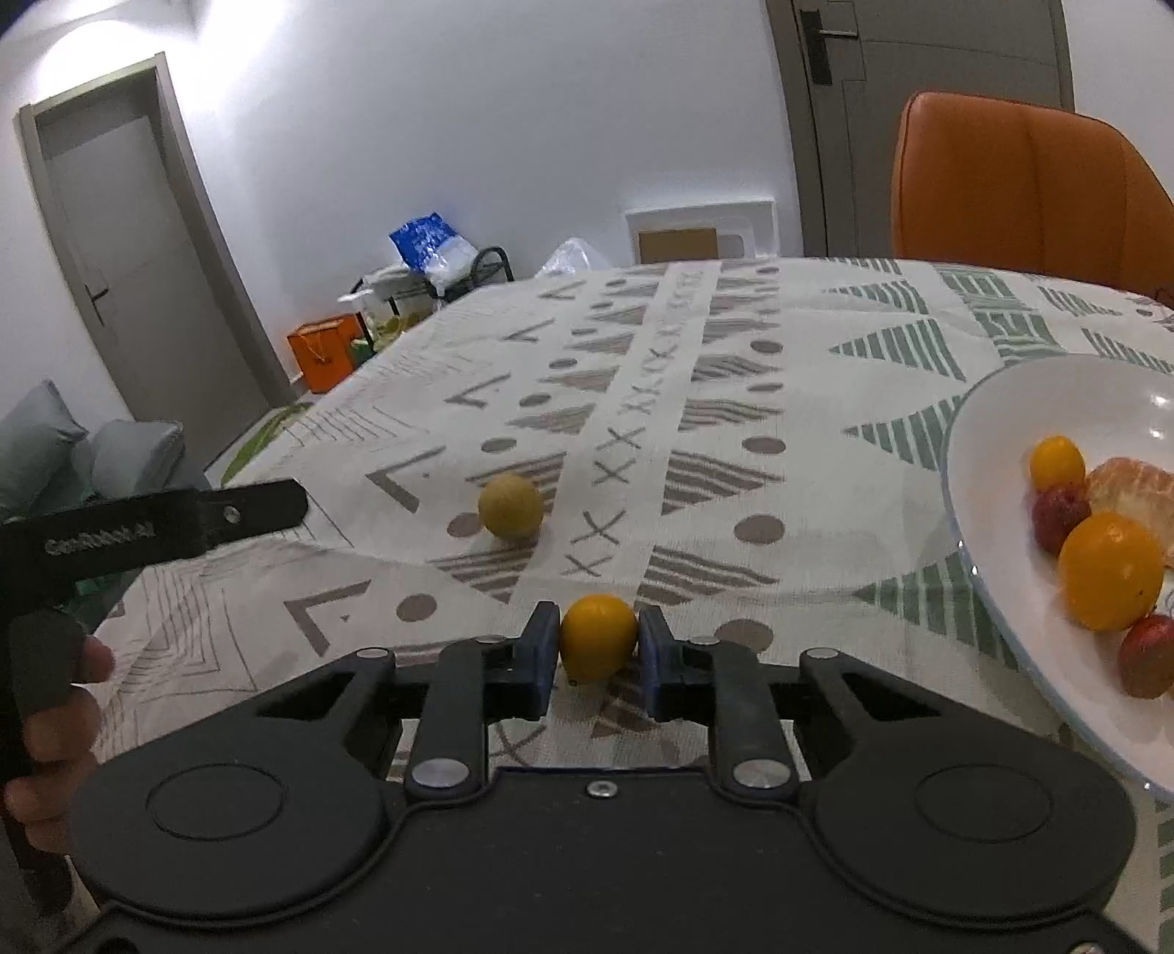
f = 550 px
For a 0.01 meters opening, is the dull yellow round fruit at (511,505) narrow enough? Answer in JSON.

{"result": false}

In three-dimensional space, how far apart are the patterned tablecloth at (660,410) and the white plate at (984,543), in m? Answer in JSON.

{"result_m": 0.166}

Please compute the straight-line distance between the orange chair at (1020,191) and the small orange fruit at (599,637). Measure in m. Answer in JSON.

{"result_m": 0.731}

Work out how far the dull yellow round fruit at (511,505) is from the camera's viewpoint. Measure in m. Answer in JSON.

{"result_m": 0.214}

